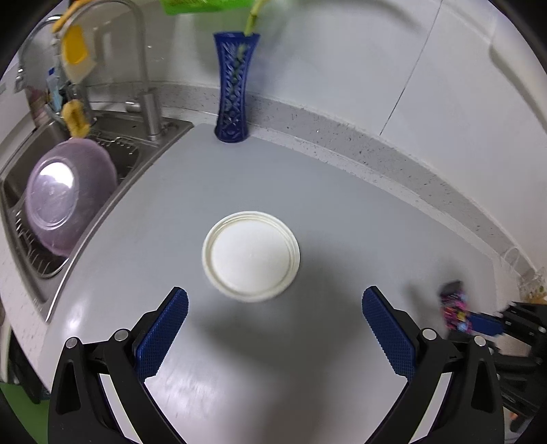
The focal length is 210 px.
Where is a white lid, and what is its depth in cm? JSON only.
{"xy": [251, 256], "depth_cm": 20.8}
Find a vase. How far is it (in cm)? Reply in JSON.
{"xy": [234, 87], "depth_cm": 23.2}
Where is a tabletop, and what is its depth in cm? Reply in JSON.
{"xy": [308, 191], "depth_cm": 27.8}
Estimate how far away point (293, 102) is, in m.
0.292
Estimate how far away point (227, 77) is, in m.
0.216
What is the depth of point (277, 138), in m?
0.329
